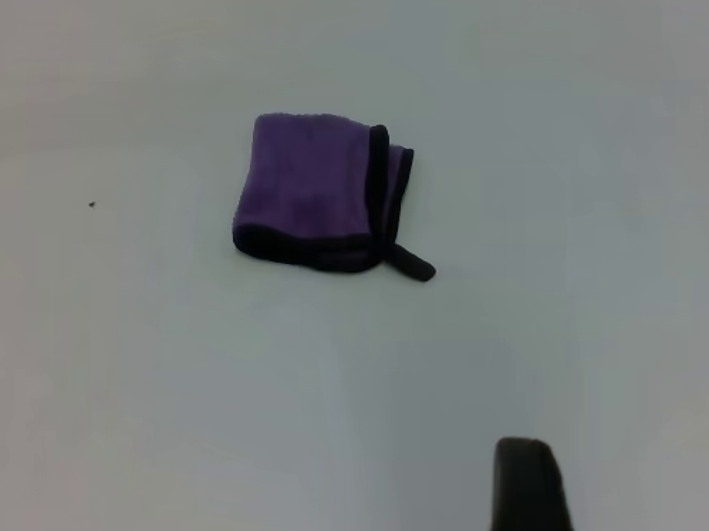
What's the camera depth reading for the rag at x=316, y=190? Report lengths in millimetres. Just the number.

572

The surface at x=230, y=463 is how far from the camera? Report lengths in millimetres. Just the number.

501

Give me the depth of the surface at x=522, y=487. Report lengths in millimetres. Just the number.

107

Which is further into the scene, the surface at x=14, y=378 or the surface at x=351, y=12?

surface at x=351, y=12

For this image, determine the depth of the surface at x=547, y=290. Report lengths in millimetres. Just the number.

558

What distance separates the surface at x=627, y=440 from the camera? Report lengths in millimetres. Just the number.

502

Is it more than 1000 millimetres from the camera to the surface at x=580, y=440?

no

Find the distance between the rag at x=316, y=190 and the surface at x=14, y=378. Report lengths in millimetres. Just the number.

218

